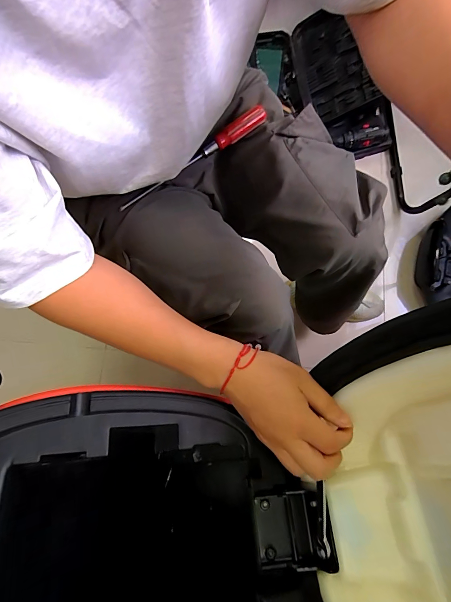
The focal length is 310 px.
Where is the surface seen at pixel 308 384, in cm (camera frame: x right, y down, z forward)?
(7.9, 7.9, 29.4)

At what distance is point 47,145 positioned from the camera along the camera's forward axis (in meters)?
0.242

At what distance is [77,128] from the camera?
0.259 metres

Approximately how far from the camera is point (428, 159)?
0.900m

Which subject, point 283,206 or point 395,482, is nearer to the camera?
point 395,482

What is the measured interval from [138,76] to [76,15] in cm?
8.4

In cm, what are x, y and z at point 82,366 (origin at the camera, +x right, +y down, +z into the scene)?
(-39.9, 18.3, 86.7)

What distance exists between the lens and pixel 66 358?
2.803 ft

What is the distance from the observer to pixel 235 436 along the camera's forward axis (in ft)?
1.081

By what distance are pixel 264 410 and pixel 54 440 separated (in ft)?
0.640

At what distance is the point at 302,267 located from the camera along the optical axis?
0.473 metres

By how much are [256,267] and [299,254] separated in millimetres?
67

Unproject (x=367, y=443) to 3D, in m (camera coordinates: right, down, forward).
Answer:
(0.145, 0.145, 0.318)

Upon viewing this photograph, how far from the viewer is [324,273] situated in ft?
1.534

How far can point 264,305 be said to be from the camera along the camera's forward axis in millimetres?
433

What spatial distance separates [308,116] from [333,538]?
51.5 centimetres

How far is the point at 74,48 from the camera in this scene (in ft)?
0.707

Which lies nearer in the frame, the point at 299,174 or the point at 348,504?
the point at 348,504

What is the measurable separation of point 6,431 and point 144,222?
303 millimetres

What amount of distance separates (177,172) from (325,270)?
0.819ft

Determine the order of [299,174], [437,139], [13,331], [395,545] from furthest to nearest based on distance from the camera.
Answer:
[13,331] > [299,174] > [395,545] > [437,139]

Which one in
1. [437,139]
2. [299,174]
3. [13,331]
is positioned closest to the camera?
[437,139]

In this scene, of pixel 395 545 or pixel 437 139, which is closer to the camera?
pixel 437 139
